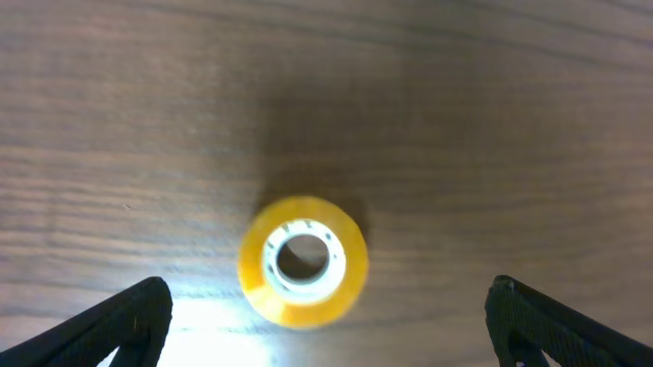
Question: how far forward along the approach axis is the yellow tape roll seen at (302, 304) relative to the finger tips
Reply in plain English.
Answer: I'd say 3.4 cm.

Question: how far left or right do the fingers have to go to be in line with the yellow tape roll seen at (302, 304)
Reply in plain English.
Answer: Roughly 0.9 cm left.

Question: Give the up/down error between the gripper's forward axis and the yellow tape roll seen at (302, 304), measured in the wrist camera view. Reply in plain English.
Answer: Offset is 3.4 cm down.

